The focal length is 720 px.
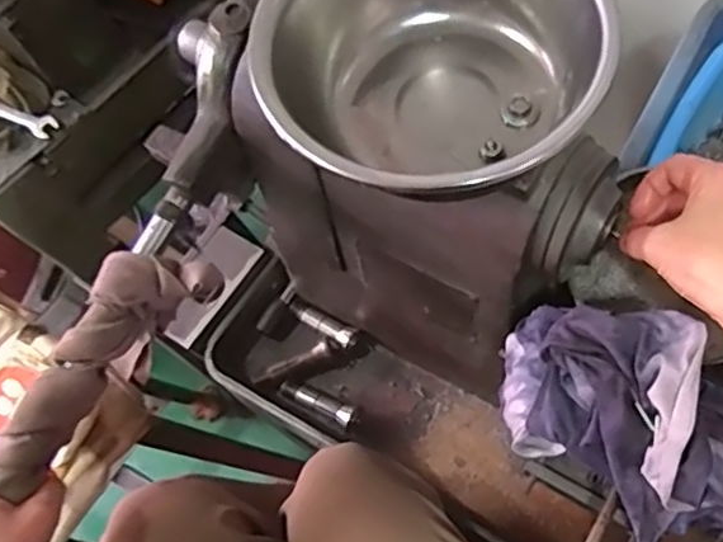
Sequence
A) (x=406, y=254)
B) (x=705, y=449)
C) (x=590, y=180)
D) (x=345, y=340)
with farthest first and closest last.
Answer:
(x=345, y=340), (x=406, y=254), (x=590, y=180), (x=705, y=449)

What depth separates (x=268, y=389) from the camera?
26.26 inches

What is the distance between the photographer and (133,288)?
0.473 m

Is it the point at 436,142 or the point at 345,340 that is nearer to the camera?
the point at 436,142

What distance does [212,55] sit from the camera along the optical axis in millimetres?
496

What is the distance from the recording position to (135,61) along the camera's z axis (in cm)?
89.4

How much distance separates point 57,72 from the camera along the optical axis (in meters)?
0.848

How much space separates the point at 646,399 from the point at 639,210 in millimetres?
117

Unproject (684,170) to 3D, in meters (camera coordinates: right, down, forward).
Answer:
(0.180, -0.057, 0.379)

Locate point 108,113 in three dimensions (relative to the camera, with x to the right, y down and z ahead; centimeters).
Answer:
(-26.0, -16.5, 86.3)

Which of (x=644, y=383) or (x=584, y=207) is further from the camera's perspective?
(x=584, y=207)

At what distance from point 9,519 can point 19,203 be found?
19.06 inches

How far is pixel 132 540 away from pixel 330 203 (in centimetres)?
24.8

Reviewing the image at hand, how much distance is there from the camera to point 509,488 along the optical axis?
23.14 inches

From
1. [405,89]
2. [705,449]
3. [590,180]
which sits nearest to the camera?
[705,449]

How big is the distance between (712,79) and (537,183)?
1.002ft

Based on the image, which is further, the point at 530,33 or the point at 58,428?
the point at 58,428

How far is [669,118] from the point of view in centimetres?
57.4

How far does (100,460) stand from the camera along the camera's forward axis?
0.703 metres

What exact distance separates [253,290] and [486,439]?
0.258 m

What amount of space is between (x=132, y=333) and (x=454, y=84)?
9.97 inches

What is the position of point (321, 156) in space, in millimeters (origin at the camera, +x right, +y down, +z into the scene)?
(-16, -53, 360)

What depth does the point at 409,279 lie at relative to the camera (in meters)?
0.538
